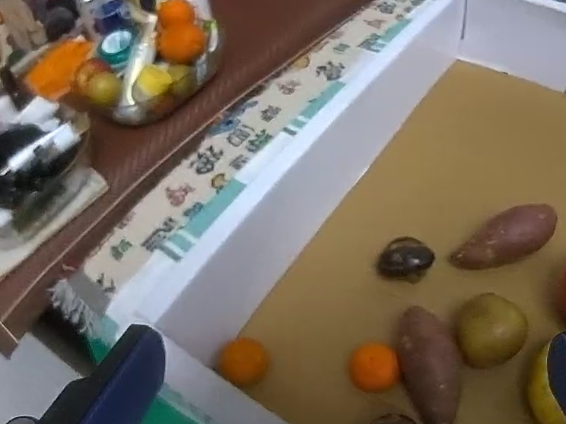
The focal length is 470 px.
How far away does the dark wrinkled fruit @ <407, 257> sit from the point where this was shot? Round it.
33 centimeters
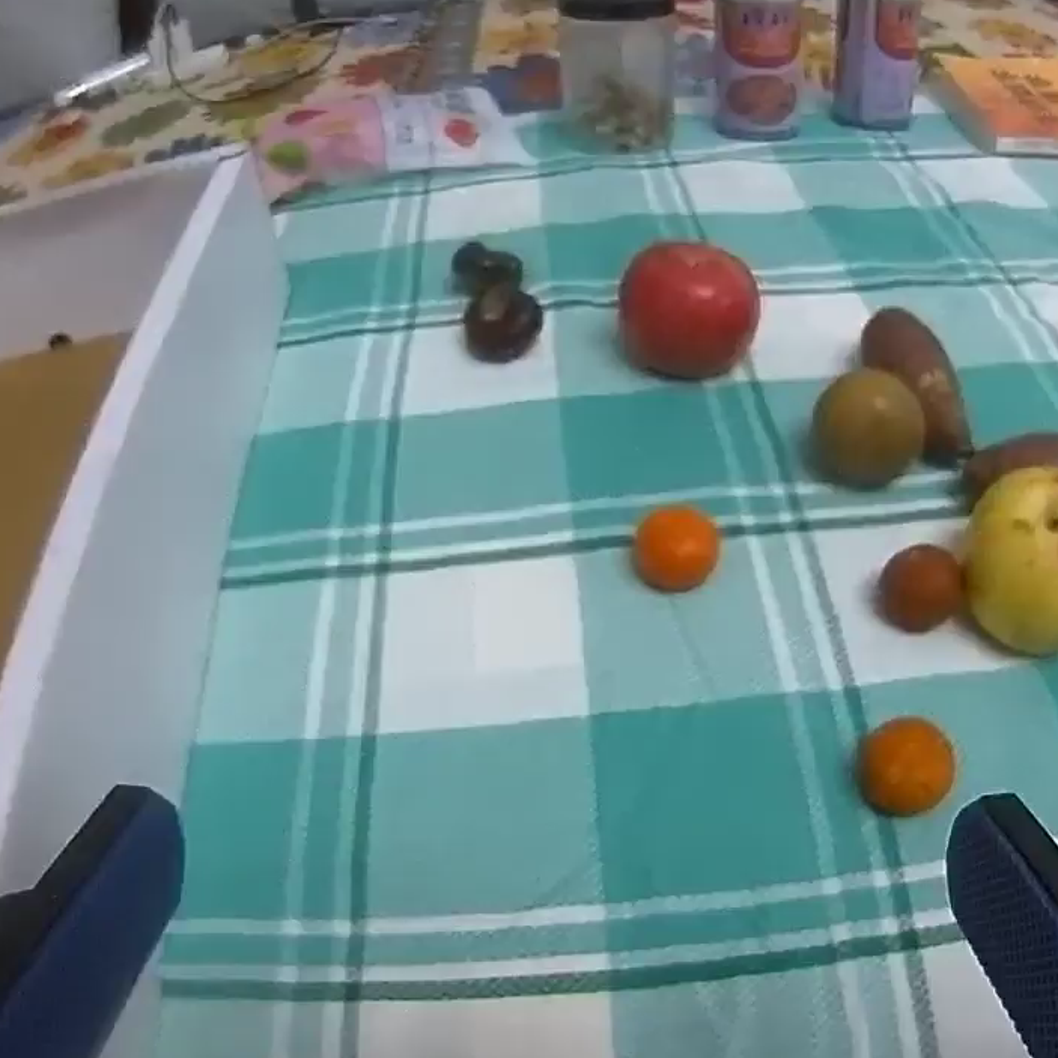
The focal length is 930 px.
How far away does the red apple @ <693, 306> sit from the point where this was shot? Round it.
41 centimeters
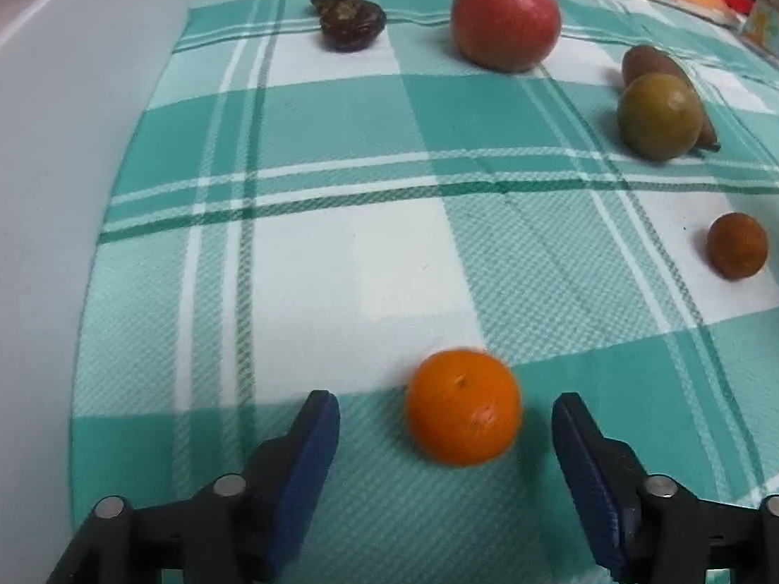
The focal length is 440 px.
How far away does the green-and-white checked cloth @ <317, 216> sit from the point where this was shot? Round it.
16 centimeters
